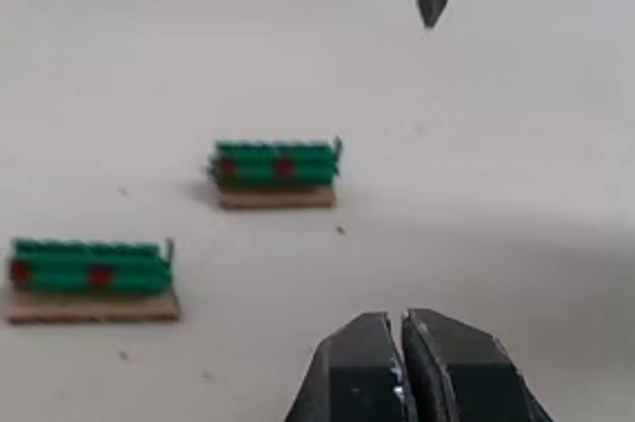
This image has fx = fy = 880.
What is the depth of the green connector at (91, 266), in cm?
25.5
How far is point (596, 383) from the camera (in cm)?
27.9
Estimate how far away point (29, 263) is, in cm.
25.2
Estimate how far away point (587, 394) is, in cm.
27.4
